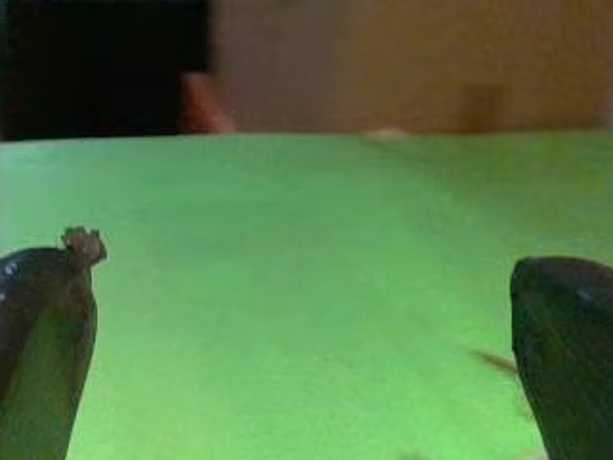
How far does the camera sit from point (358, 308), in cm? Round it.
about 48 cm
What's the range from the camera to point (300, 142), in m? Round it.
about 0.69 m
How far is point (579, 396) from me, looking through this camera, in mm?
about 86 mm
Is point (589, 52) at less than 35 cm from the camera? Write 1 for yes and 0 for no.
0
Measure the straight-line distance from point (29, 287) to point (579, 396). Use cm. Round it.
about 6 cm
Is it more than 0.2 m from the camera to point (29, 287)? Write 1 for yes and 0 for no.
0
